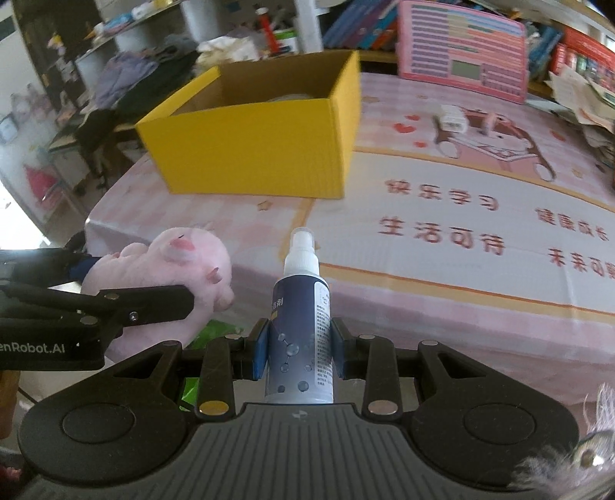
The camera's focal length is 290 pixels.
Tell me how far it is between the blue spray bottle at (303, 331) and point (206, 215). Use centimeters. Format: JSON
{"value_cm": 24.7}

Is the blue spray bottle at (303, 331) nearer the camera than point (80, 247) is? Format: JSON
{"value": true}

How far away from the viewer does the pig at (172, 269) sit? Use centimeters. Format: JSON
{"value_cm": 14.0}

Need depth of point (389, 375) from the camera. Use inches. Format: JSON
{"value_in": 2.8}

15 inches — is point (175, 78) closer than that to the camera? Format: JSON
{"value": false}

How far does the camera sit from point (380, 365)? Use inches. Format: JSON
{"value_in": 3.0}

